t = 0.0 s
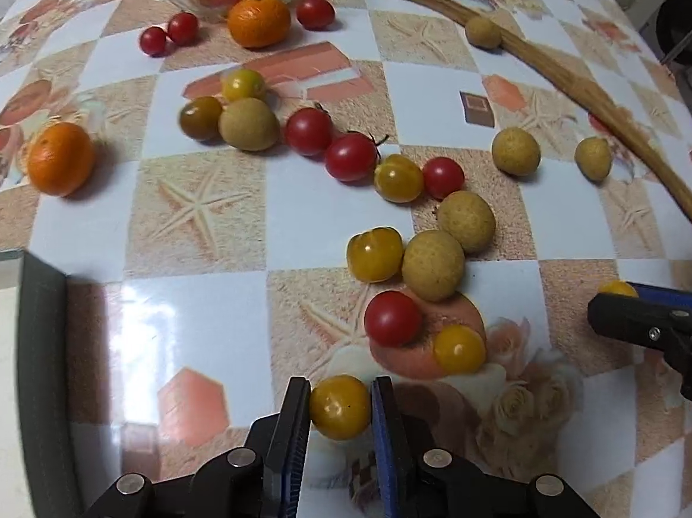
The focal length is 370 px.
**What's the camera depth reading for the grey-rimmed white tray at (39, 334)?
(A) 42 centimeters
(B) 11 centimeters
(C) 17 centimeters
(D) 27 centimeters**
(B)

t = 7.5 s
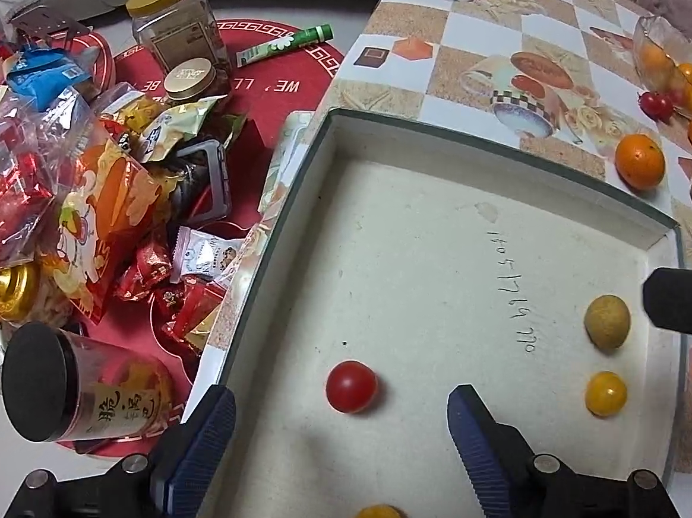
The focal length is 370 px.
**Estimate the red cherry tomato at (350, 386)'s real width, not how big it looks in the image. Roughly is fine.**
2 centimeters

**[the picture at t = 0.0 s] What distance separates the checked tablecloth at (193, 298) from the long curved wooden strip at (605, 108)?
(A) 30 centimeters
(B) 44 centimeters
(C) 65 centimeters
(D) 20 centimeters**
(A)

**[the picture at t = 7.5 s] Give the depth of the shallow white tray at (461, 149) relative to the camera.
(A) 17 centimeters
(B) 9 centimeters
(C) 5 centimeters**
(A)

